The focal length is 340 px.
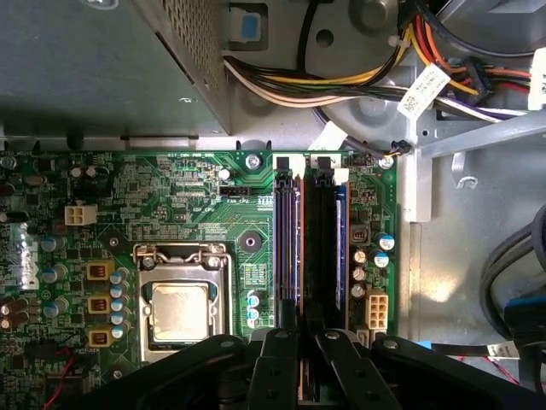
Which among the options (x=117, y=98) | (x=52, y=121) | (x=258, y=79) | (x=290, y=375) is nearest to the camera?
(x=290, y=375)

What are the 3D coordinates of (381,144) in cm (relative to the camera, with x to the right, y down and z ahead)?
(6.2, -3.6, 19.2)

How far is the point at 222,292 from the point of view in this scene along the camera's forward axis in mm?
182

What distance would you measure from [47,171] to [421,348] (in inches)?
7.75

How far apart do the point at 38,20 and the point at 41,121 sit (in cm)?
10.7

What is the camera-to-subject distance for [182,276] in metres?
0.182

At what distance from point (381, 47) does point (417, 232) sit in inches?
4.32

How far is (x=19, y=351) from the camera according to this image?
0.187m

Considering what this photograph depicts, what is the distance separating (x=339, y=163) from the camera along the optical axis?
0.183 m

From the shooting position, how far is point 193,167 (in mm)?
183

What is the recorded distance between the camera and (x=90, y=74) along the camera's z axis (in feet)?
0.294

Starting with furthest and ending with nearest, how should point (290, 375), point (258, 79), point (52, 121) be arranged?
point (258, 79) > point (52, 121) > point (290, 375)

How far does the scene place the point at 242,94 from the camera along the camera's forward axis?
18.9 cm

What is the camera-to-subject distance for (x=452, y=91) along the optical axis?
17.0cm

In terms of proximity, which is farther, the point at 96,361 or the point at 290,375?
the point at 96,361

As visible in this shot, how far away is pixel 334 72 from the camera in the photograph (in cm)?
19.0

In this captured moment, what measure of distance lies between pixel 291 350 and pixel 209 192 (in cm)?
10.5

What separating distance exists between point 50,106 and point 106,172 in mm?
62

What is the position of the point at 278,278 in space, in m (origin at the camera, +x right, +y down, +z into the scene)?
(0.002, 0.035, 0.169)

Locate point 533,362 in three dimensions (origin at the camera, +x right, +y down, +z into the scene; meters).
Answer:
(0.129, 0.076, 0.166)

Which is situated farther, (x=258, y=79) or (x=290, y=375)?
(x=258, y=79)

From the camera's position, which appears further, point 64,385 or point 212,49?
point 64,385

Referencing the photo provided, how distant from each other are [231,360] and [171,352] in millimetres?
100
